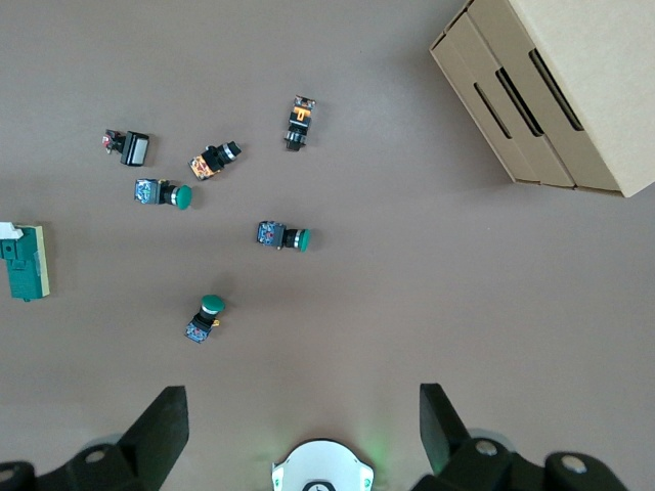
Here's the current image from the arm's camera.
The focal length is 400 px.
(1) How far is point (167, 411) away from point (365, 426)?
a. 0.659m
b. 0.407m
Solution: a.
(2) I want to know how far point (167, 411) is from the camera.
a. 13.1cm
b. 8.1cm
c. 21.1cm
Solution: a.
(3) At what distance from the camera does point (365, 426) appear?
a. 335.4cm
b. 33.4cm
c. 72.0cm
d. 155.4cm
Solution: c.
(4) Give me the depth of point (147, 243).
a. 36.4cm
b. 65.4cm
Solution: b.
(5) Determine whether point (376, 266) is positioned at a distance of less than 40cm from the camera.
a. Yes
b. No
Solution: b.
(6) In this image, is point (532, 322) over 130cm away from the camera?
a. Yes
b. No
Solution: b.
